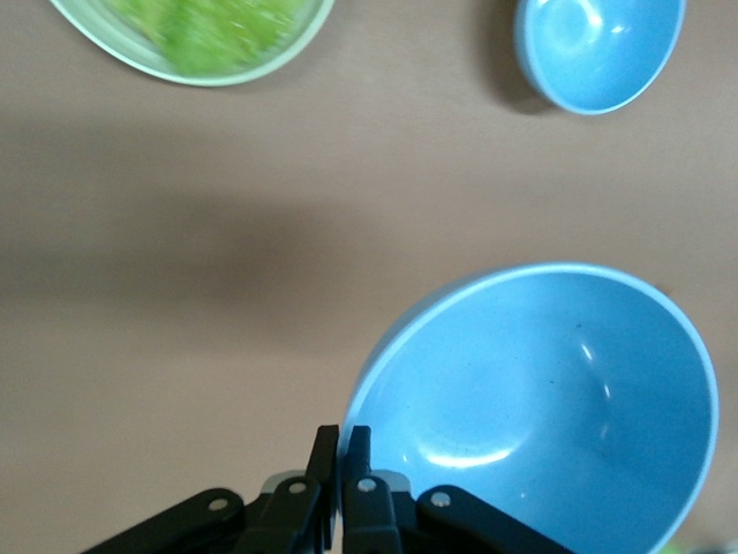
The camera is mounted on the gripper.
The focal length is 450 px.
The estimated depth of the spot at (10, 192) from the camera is 12.8 inches.
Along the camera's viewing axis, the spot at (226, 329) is 16.0 inches out.
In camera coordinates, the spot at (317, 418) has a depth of 18.4 inches.
